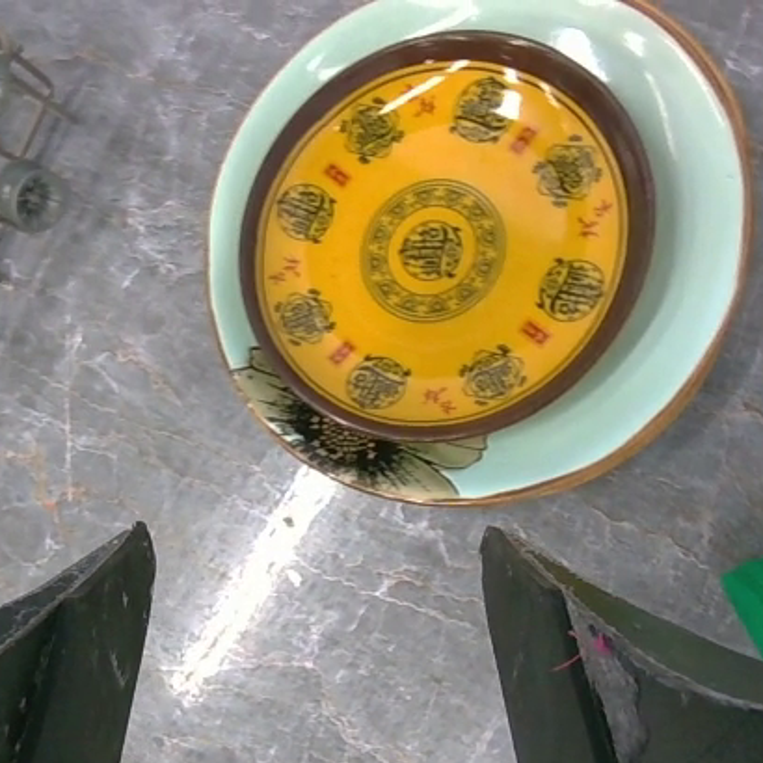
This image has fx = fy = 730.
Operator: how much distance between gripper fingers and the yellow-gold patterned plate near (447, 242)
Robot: 16.5cm
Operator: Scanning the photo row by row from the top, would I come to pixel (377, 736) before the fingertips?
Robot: No
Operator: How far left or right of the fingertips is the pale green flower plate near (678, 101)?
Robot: 12.1cm to the right
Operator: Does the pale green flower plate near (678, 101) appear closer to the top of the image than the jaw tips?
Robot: Yes
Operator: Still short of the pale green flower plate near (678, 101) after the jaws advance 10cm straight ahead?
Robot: Yes
